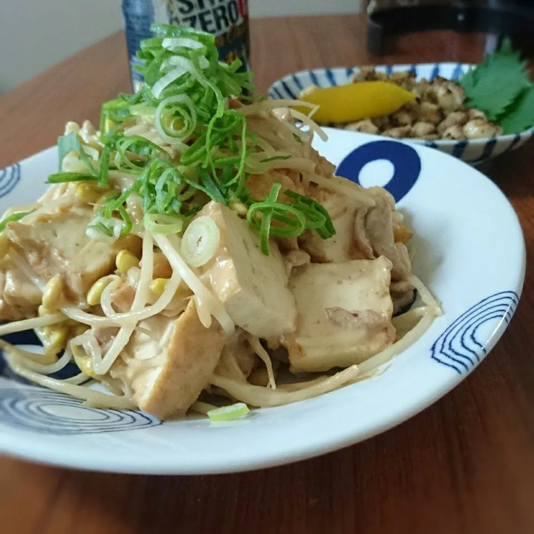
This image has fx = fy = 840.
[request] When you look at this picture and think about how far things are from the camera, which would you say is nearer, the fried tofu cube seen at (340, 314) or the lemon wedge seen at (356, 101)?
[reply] the fried tofu cube
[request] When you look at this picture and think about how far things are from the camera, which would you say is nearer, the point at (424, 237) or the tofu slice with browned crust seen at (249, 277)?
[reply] the tofu slice with browned crust seen at (249, 277)
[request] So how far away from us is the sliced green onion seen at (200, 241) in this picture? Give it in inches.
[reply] 10.7 inches
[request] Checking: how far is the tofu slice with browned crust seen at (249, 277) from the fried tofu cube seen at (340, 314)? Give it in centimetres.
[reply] 3.5 centimetres
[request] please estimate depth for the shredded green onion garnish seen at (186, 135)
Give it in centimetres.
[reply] 28.8 centimetres
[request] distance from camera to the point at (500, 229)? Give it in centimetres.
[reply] 29.5 centimetres
